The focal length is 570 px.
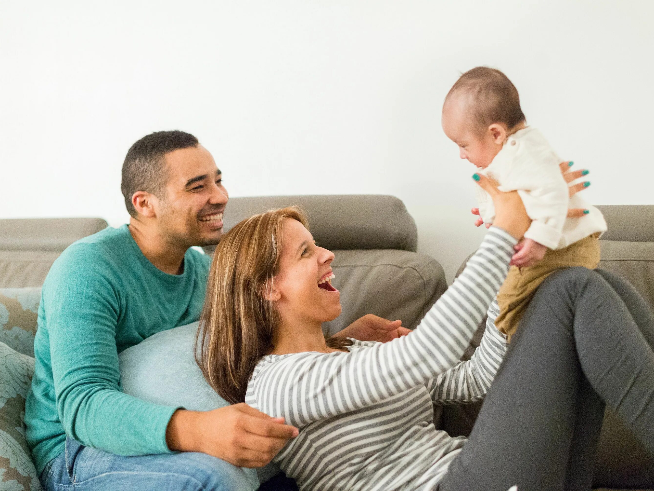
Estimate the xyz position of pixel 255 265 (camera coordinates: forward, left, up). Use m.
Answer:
(1.18, 0.15, -0.04)

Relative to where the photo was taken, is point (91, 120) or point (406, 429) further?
point (91, 120)

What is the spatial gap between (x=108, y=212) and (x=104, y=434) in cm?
135

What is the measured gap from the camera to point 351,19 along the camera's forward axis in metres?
1.89

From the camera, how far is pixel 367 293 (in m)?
1.65

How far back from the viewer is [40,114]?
2.28 m

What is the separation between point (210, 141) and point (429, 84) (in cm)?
80

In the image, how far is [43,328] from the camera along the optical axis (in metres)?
1.34

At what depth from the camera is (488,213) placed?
105cm

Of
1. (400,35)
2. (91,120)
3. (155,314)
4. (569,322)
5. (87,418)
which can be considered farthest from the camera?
(91,120)

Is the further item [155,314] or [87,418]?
[155,314]

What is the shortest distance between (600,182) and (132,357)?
4.59 ft

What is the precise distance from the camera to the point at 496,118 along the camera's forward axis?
1060 millimetres

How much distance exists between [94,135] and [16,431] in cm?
129

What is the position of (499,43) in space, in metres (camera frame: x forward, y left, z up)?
(1.75, -0.53, 0.61)

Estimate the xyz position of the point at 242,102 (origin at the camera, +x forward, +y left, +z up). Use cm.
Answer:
(204, 30, 51)

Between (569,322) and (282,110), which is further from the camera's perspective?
(282,110)

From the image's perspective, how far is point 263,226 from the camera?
1222mm

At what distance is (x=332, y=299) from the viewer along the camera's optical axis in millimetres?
1215

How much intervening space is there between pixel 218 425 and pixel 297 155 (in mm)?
1200

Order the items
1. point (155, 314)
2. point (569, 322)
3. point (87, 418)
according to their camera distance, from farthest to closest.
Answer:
point (155, 314) → point (87, 418) → point (569, 322)

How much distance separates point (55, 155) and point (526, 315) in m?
1.99

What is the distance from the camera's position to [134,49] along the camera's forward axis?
2146mm
